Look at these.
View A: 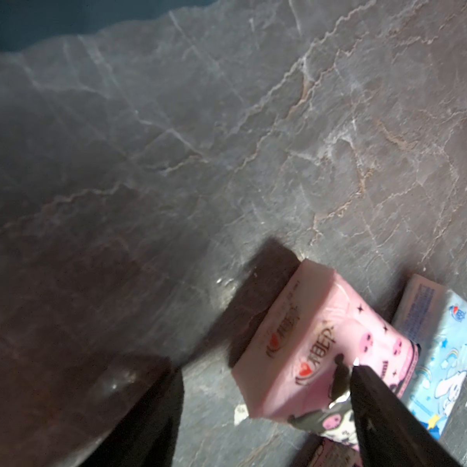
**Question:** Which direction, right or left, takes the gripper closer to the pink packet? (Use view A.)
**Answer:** right

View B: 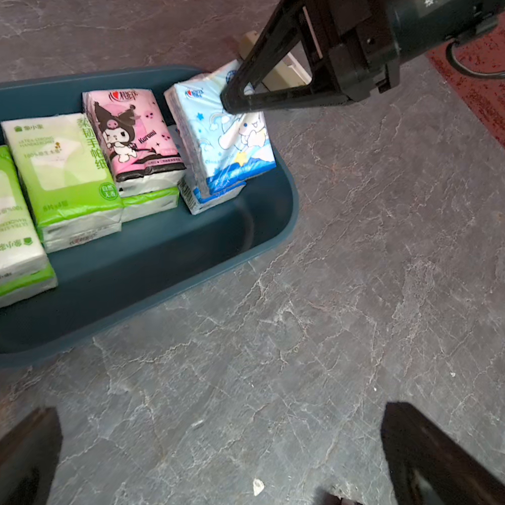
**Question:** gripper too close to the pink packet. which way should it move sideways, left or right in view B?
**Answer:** right

